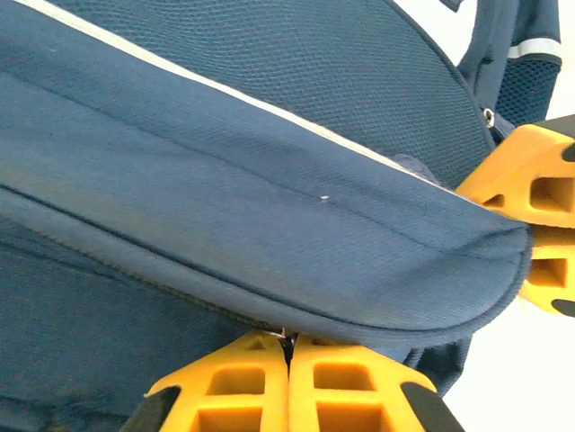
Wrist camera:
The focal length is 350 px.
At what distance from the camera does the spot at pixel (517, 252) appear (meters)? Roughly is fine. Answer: ~0.11 meters.
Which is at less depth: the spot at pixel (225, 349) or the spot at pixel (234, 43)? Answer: The spot at pixel (225, 349).
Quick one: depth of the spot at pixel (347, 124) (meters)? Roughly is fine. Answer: ~0.13 meters.
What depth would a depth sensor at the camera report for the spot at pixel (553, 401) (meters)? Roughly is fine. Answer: ~0.28 meters.
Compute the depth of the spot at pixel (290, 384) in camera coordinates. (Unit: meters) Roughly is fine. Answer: ~0.06 meters.
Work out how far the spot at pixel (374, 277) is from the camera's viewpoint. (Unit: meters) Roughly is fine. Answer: ~0.09 meters.
